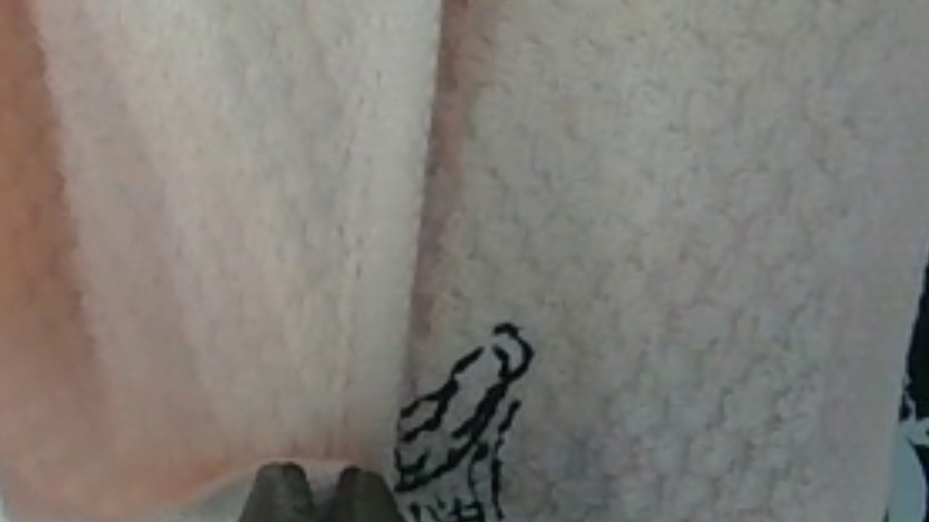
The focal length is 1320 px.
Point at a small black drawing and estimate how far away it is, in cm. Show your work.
Position in the image: (452, 429)
Edge pixels: (398, 432), (504, 446)
Size in the image = √((504 - 398)² + (446 - 432)²) = 107 px
Real size ≈ 1.2 cm
Depth = focal length × real size / size in the image = 1320 × 1.2 / 107 = 14.8 cm
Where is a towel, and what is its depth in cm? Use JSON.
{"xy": [422, 75], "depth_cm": 13.5}
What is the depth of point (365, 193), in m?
0.140
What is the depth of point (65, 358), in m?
0.159
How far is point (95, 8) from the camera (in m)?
0.148
